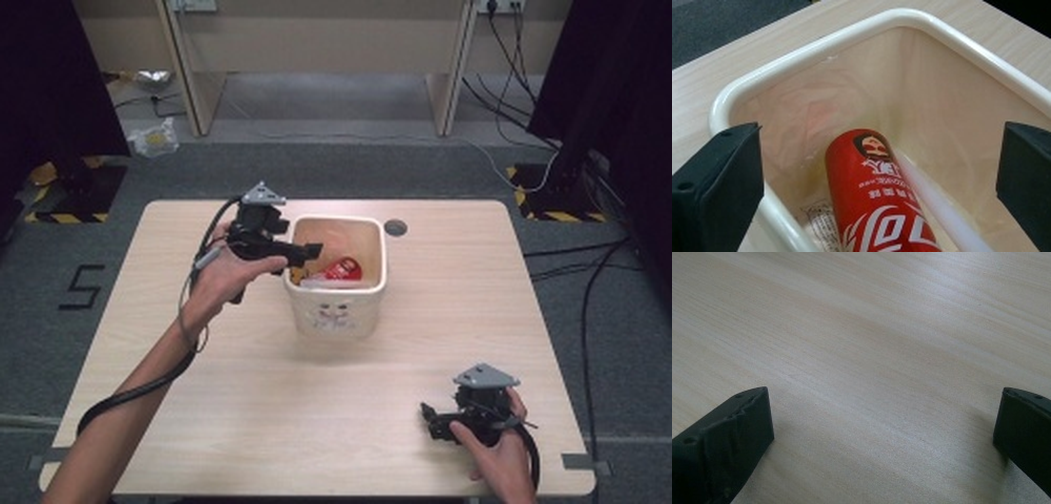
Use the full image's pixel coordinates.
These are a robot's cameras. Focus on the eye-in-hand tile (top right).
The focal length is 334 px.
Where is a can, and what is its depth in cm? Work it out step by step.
Position in the image: (884, 224)
Edge pixels: (841, 248), (920, 209)
Apparent span = sqrt((920 - 841)**2 + (248 - 209)**2) = 88 px
Real span ~ 5.0 cm
Depth = focal length * real span / apparent span = 334 * 5.0 / 88 = 19.0 cm
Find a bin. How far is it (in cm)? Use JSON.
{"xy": [761, 86], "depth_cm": 16.9}
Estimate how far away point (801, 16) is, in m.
0.441
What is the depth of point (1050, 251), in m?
0.077
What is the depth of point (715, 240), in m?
0.071
